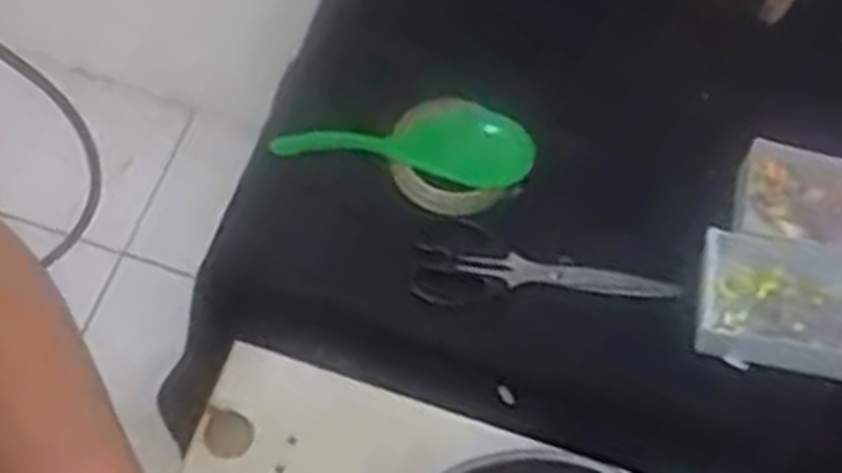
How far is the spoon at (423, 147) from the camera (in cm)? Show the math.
Opposite edges: (273, 138), (522, 183)
Physical span across the line of sight ≈ 19.1 cm
Span in pixels = √((522 − 273)² + (183 − 138)²) = 253 px
Focal length ≈ 1130 px
Distance = focal length × physical span ÷ span in pixels = 1130 × 19.1 ÷ 253 = 85.3 cm
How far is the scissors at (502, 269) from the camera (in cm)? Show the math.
Opposite edges: (410, 286), (680, 286)
Physical span across the line of sight ≈ 19.9 cm
Span in pixels = 680 − 410 = 270 px
Distance = focal length × physical span ÷ span in pixels = 1130 × 19.9 ÷ 270 = 83.3 cm
